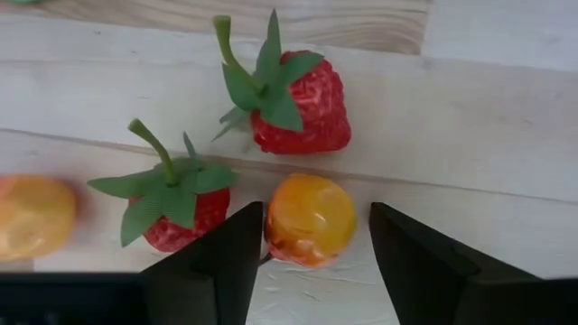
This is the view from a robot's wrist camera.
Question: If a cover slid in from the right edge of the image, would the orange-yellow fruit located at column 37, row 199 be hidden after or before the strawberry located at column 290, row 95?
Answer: After.

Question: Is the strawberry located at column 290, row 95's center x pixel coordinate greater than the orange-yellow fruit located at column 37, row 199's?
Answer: Yes.

